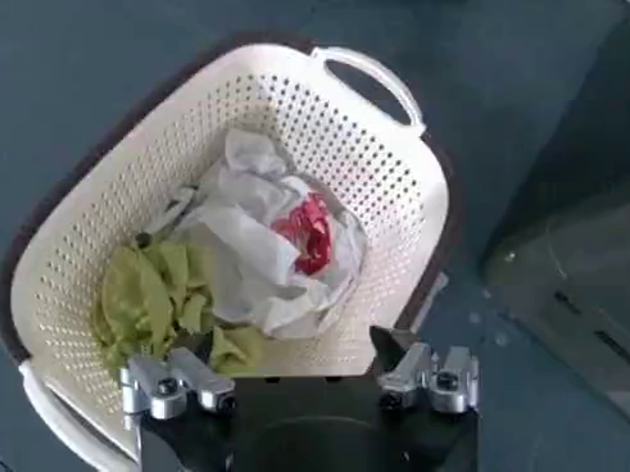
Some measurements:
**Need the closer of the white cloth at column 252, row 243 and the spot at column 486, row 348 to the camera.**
The white cloth at column 252, row 243.

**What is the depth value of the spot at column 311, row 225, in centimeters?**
Roughly 54.2 cm.

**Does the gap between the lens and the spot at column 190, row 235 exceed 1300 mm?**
No.

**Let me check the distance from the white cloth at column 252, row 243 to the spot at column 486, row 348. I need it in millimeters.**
Roughly 403 mm.

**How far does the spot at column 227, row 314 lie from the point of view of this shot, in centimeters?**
Roughly 49.6 cm.

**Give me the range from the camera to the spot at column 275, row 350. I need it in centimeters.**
Roughly 51.2 cm.

